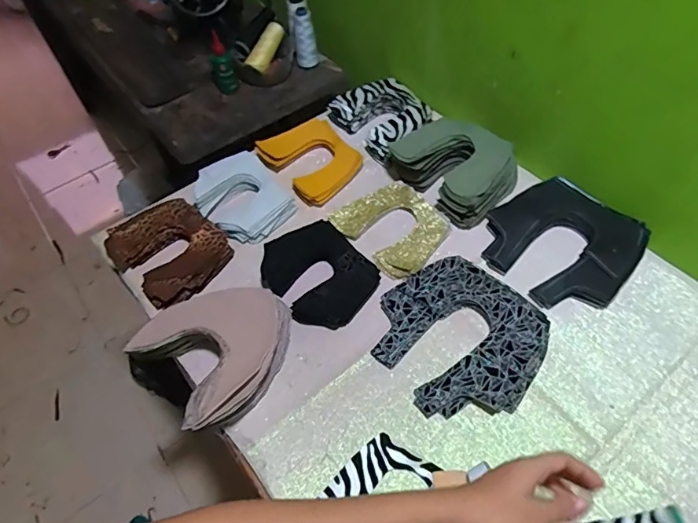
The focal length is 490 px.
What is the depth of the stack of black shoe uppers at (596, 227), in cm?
68.4
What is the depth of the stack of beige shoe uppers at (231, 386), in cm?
60.2
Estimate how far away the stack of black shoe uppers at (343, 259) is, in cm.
68.0
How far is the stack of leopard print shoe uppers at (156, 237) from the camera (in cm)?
71.8
